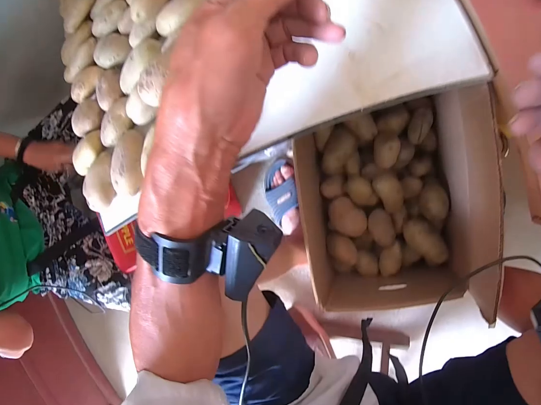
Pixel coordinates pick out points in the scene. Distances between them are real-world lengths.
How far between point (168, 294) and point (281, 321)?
0.196 metres

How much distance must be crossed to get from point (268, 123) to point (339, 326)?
1.970 ft

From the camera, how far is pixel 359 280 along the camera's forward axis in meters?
0.591

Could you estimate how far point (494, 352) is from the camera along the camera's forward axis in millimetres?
295

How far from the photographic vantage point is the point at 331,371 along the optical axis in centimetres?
38.0

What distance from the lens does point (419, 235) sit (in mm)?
496

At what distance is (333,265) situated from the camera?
64.2 cm

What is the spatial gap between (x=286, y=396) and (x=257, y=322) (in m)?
0.116

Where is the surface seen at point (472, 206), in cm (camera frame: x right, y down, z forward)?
(30.1, -0.2, 37.6)

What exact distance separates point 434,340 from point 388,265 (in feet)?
1.065

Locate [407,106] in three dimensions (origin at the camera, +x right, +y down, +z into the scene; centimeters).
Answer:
(26.3, -20.2, 53.5)

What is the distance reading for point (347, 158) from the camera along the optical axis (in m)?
0.567

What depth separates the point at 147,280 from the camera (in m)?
0.203

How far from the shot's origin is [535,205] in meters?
0.242

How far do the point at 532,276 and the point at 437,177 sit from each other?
30.1 centimetres

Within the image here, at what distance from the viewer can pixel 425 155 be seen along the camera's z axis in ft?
1.764

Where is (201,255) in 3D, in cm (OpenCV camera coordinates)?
(-4.8, 3.5, 20.1)

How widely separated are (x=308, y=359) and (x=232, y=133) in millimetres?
341
